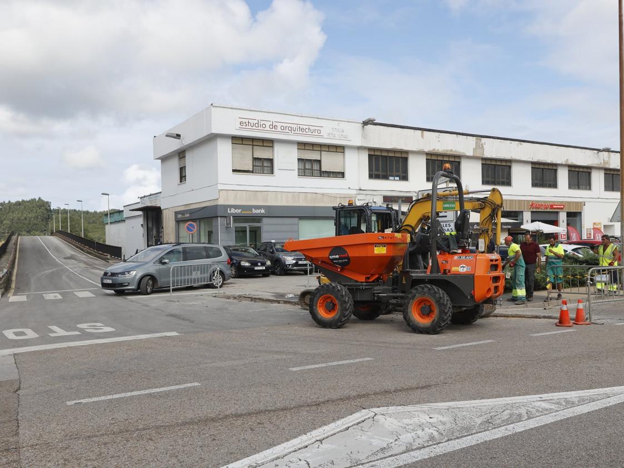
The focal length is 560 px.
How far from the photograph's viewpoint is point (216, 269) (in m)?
21.4

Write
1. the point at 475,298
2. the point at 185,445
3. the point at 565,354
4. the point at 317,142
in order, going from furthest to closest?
1. the point at 317,142
2. the point at 475,298
3. the point at 565,354
4. the point at 185,445

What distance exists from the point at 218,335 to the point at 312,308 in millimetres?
1957

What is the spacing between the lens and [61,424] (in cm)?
519

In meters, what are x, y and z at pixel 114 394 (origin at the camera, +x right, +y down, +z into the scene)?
(-2.22, 1.80, 6.24)

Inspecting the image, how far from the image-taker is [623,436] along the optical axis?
4.57 m

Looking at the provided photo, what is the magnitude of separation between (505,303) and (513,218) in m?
31.5

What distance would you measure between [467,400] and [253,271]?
21546mm

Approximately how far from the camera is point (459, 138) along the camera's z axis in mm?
41162

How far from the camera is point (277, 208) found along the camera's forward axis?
34.5 metres

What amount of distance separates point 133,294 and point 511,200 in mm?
32505

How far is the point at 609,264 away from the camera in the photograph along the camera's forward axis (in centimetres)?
1562

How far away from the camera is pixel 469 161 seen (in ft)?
138

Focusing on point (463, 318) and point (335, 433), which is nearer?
point (335, 433)

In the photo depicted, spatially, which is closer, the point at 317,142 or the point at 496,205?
the point at 496,205

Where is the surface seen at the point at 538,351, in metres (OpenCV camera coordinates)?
(3.35, 1.74, 8.29)

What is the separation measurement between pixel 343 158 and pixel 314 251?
2611cm

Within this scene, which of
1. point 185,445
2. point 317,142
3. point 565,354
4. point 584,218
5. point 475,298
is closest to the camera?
point 185,445

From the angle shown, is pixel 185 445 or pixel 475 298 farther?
pixel 475 298

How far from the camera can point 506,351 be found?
27.4 ft

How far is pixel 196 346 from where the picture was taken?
9.33 metres

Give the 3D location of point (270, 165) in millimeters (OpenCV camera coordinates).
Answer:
(-2592, -4260, 34790)

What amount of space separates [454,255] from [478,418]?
566cm
